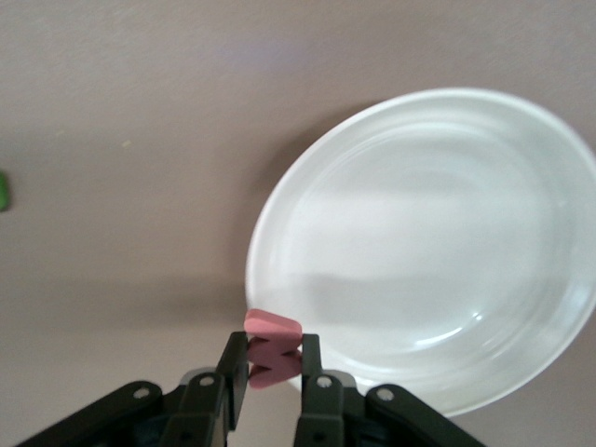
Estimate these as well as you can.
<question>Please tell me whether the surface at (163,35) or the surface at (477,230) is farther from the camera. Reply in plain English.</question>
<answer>The farther one is the surface at (477,230).</answer>
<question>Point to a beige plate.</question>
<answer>(438,234)</answer>
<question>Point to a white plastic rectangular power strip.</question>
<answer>I don't see the white plastic rectangular power strip anywhere in the frame.</answer>
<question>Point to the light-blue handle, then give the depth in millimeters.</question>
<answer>I can't find the light-blue handle in this picture.</answer>
